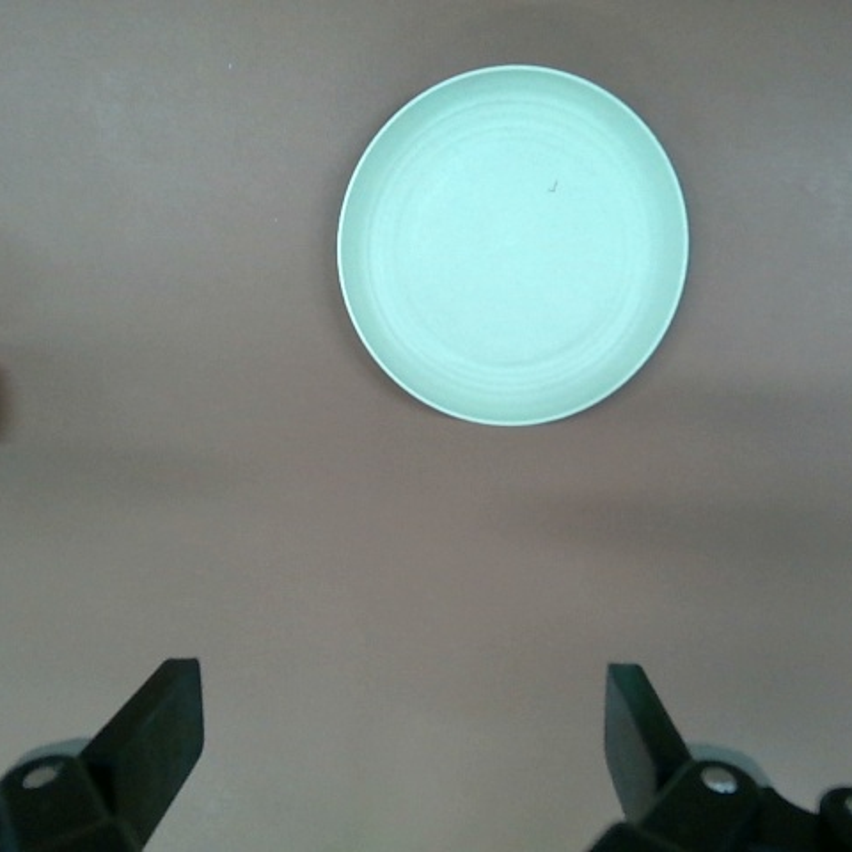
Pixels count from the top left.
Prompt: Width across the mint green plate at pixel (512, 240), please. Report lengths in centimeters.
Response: 22.7 centimeters

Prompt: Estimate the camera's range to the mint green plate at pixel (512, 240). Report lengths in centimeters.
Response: 46.0 centimeters

